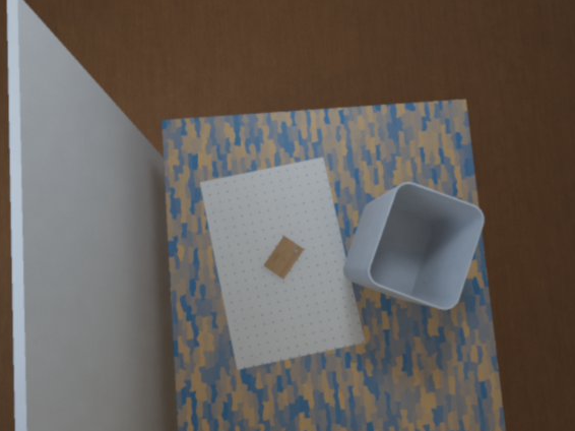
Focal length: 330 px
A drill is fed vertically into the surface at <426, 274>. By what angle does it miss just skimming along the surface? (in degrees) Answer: 0
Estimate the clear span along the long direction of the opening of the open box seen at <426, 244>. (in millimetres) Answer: 285
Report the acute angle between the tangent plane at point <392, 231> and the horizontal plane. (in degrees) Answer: 0
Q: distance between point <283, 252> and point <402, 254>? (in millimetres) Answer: 410
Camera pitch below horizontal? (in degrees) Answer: 80
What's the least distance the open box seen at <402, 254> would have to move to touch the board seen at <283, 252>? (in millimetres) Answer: 148
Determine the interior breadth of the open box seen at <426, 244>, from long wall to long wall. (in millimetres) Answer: 242
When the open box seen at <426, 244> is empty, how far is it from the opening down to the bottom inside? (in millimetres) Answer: 261
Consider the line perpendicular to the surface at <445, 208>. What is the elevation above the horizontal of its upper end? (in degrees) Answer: 0
